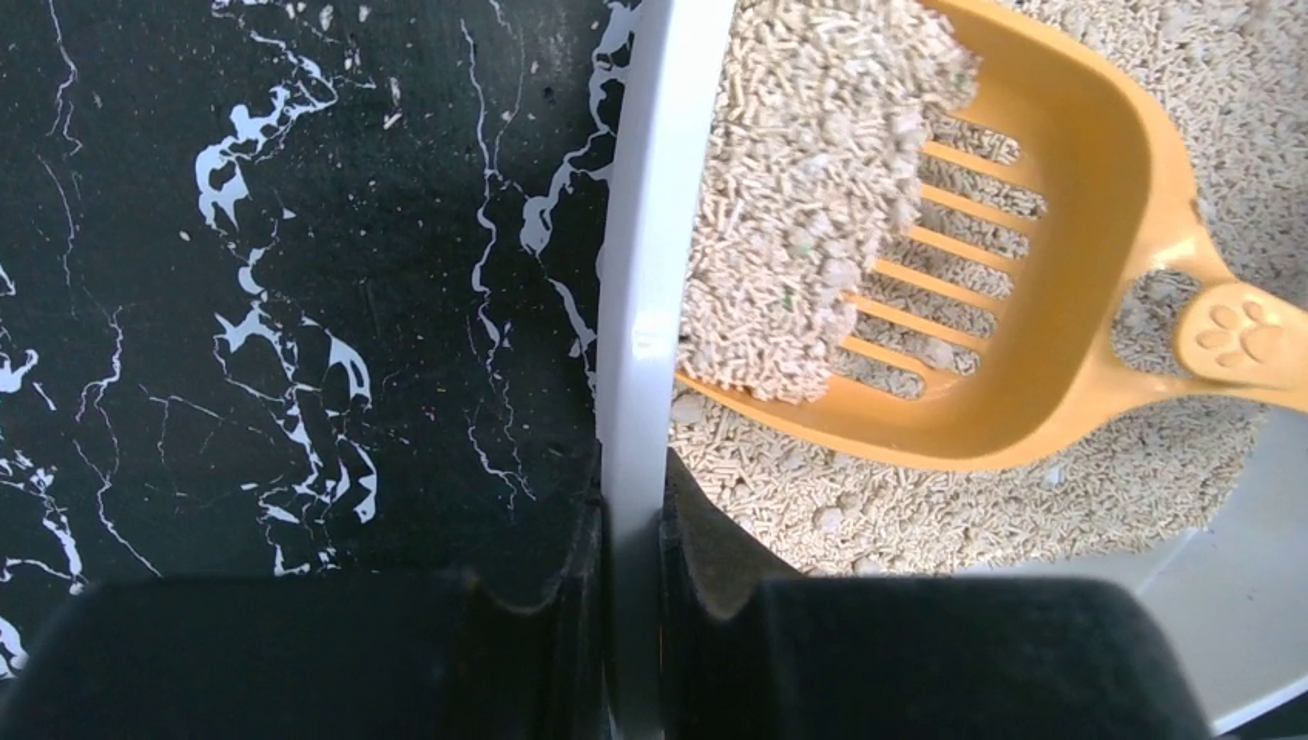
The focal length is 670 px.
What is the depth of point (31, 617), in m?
0.265
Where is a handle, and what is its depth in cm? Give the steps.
Pixel: (1242, 330)
Opposite edges: (1235, 393), (1261, 290)
Size in the image = sqrt((1261 - 1235)^2 + (393 - 290)^2) = 106 px
True size: about 2.3 cm
Distance = focal length * true size / size in the image = 670 * 2.3 / 106 = 14.5 cm
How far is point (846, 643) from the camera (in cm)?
3.2
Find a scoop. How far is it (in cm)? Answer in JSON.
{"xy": [997, 417], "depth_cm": 16.9}
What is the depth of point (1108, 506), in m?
0.267
